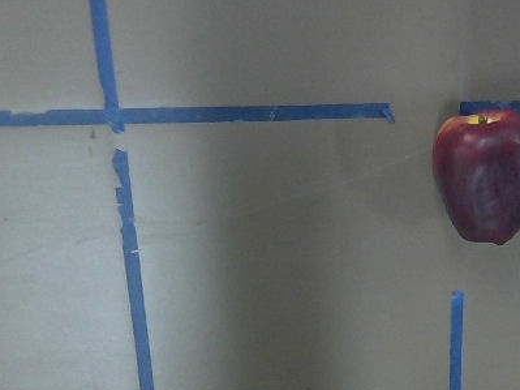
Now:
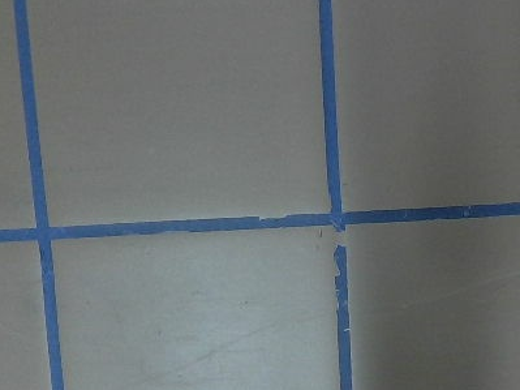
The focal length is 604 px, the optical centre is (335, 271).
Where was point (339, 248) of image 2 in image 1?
[118, 153]
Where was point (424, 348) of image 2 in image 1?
[227, 272]
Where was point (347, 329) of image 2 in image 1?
[135, 250]
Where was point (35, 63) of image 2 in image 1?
out of view
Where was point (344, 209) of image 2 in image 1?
[122, 104]
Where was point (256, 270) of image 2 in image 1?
[14, 180]
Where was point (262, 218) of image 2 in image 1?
[15, 113]
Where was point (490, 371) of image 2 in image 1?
[303, 295]
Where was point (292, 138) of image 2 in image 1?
[48, 10]
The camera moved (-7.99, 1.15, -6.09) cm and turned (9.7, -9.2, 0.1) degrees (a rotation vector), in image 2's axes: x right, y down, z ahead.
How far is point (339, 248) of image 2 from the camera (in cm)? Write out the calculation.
Match in image 1: (118, 153)
Lens distortion: small
Without the rotation = (118, 153) rotated by (-9.7, 9.2, -0.1) degrees = (225, 260)
Disparity in x = 225 - 339 = -114 px
Pixels from centre = 225 - 335 = -110 px
Depth = (focal length * move right - pixels from centre * move ahead) / disparity = (604 * (-7.99) - (-110) * (-6.09)) / (-114) = (-4825.96 - 669.9) / (-114) = -5495.86 / (-114) = 48.2 cm
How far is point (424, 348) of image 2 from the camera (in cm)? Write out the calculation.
Match in image 1: (227, 272)
Lens distortion: small
Without the rotation = (227, 272) rotated by (-9.7, 9.2, -0.1) degrees = (325, 375)
Disparity in x = 325 - 424 = -99 px
Pixels from centre = 325 - 335 = -10 px
Depth = (focal length * move right - pixels from centre * move ahead) / disparity = (604 * (-7.99) - (-10) * (-6.09)) / (-99) = (-4825.96 - 60.9) / (-99) = -4886.86 / (-99) = 49.4 cm
